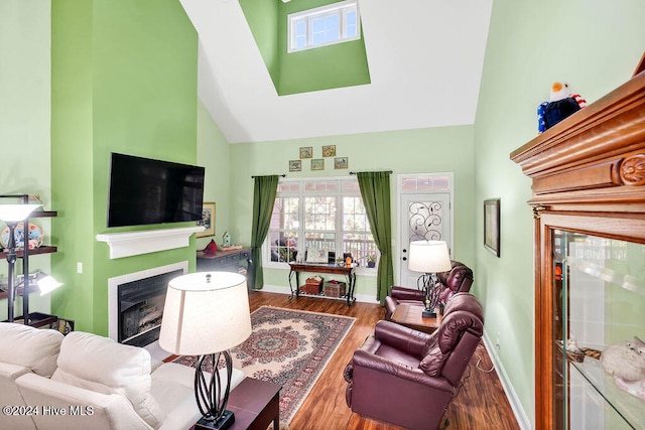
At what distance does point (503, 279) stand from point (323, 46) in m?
4.30

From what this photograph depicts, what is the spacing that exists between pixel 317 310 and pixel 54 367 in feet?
12.2

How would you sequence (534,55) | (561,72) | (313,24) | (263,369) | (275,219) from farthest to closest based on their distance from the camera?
(275,219)
(313,24)
(263,369)
(534,55)
(561,72)

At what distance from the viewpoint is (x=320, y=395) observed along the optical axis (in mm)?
2715

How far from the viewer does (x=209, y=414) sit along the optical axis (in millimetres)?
1497

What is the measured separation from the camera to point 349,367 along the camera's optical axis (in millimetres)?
2430

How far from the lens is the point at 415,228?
510 centimetres

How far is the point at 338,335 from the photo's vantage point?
13.0ft

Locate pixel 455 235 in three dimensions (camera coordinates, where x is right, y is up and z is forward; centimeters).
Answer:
(221, -34, 491)

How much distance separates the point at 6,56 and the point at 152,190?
6.15 feet

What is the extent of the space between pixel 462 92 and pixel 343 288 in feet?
12.3

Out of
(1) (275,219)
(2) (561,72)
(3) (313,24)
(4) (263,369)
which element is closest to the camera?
(2) (561,72)

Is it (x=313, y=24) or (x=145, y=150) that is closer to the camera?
(x=145, y=150)

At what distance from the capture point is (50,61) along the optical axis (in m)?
3.04

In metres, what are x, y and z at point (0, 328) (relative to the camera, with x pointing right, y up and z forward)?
(-1.81, -0.64, 1.65)

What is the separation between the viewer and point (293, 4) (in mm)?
5086

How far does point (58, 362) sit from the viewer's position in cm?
148

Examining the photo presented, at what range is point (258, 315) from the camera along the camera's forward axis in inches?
183

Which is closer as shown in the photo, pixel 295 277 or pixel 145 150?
pixel 145 150

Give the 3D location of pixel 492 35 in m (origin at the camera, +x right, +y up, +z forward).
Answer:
(1.98, 2.09, 3.43)

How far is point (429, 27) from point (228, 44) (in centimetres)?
281

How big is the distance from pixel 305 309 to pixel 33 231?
360 centimetres
